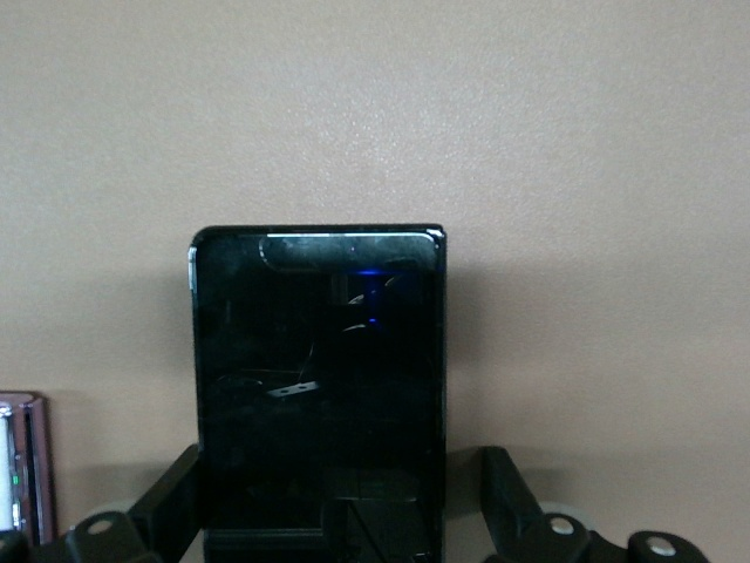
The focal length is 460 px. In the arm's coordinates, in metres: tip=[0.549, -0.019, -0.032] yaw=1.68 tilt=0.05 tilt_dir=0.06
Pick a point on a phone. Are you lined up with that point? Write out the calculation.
Phone: at (319, 321)
Going straight down, the gripper lands at: (350, 458)
Offset right in the picture ~ -0.003 m
Offset up in the picture ~ 0.060 m
Picture right, in the arm's axes = (cos(yaw), sin(yaw)) = (cos(1.68), sin(1.68)) = (-0.109, 0.994)
Picture up, in the arm's axes = (-sin(yaw), cos(yaw)) = (-0.994, -0.109)
Move = offset right * picture right + offset up * picture up = -0.003 * (-0.109, 0.994) + 0.060 * (-0.994, -0.109) = (-0.059, -0.010) m
Target = tip + move = (0.549, -0.019) + (-0.059, -0.010) = (0.490, -0.029) m
Length of the move = sqrt((-0.059)**2 + (-0.010)**2) = 0.060 m
Lined up (within 0.02 m)? 0.060 >= 0.02, so no
